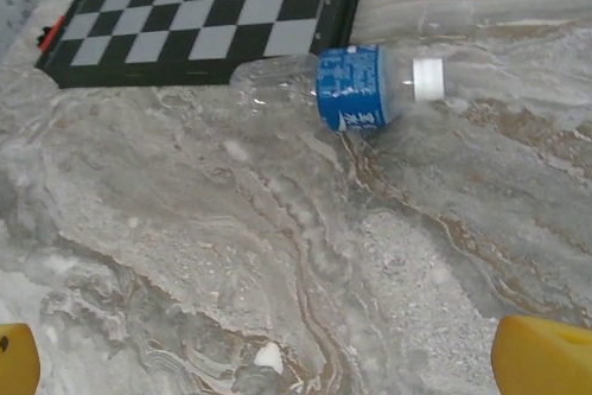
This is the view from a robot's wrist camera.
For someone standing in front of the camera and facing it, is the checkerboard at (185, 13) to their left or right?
Right.

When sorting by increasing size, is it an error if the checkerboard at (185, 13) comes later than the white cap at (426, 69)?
No.

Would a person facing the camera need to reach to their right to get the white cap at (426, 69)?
No.

